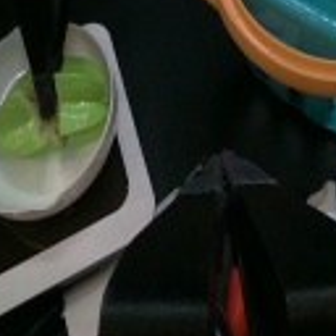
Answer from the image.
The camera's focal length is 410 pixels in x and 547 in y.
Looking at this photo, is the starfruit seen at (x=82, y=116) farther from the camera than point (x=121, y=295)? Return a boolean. True
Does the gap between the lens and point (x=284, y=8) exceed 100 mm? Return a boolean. True
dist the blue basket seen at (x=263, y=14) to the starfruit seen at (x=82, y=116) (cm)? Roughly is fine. ~14 cm
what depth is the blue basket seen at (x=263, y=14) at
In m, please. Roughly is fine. ~0.24 m
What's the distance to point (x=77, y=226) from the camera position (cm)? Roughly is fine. ~30 cm
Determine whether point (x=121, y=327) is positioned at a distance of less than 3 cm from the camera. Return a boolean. False
